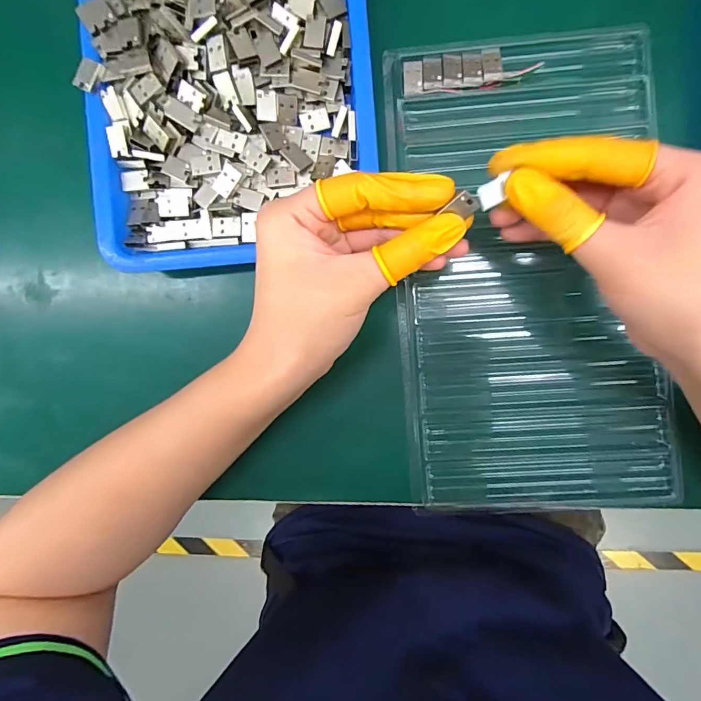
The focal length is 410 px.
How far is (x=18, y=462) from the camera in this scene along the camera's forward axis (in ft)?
1.05

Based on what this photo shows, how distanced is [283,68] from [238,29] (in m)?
0.03

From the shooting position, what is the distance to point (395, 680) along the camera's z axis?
24.3 centimetres

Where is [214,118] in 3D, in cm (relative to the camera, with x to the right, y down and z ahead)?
(-8.1, -14.4, 25.1)

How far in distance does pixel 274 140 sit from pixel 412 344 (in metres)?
0.15

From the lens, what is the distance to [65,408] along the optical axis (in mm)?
312

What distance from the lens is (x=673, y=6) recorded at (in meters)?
0.22

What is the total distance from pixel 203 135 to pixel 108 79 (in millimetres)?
63

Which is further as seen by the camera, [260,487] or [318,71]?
[260,487]

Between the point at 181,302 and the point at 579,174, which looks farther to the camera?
the point at 181,302

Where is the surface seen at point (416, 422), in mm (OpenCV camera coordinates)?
(44, 43, 263)

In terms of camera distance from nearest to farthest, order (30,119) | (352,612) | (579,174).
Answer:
(579,174), (352,612), (30,119)

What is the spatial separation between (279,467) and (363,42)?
0.886 feet

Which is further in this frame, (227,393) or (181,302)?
(181,302)

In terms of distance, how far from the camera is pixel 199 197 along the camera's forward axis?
0.26 metres

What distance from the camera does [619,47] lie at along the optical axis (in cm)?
21.6

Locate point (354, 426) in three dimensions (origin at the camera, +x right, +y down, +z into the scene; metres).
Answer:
(0.006, 0.050, 0.290)

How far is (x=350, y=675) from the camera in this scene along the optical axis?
0.24 m

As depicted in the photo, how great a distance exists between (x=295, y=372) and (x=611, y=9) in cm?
31.8

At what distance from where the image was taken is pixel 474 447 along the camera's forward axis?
266 millimetres

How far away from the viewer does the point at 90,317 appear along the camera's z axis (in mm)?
301

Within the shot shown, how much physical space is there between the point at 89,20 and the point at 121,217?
115 mm

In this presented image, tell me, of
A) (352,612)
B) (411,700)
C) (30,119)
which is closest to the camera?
(411,700)
